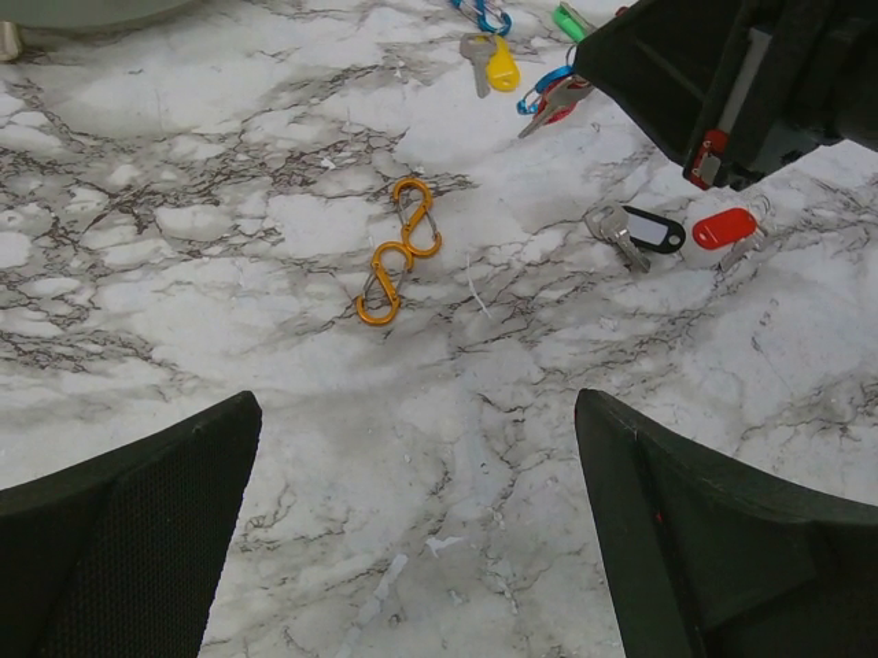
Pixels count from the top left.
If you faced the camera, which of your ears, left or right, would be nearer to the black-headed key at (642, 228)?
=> left
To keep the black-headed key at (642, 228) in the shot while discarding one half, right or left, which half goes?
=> left
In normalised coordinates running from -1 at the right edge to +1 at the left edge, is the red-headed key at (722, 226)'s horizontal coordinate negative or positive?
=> negative
